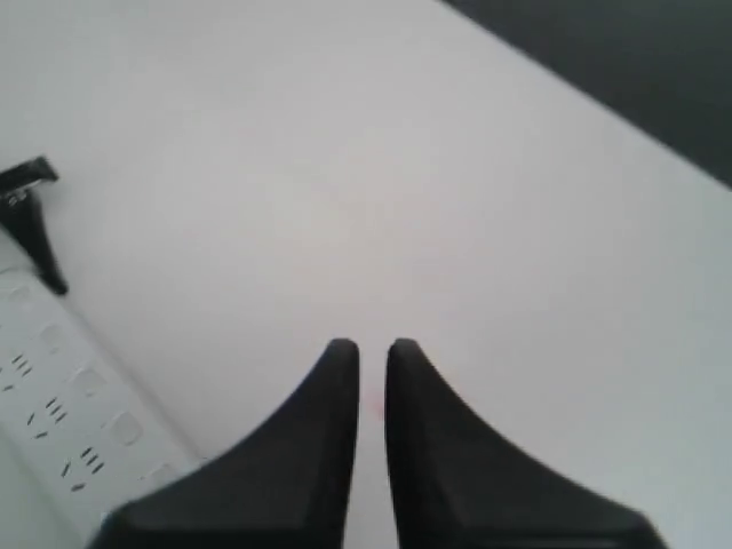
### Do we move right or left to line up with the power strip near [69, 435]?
Hmm, left.

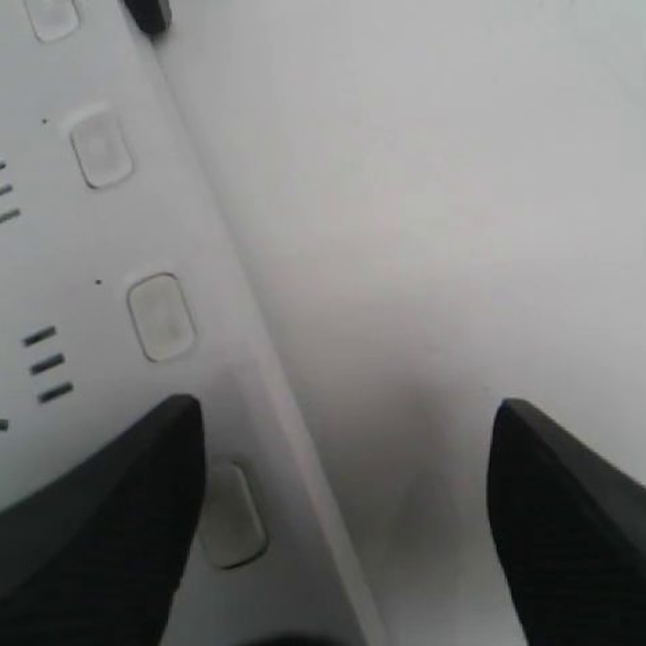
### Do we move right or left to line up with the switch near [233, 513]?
Hmm, left.

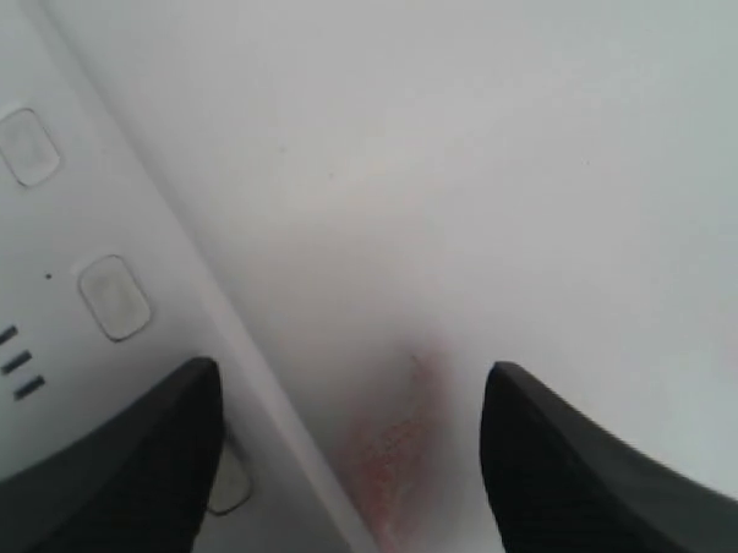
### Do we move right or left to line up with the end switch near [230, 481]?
Hmm, left.

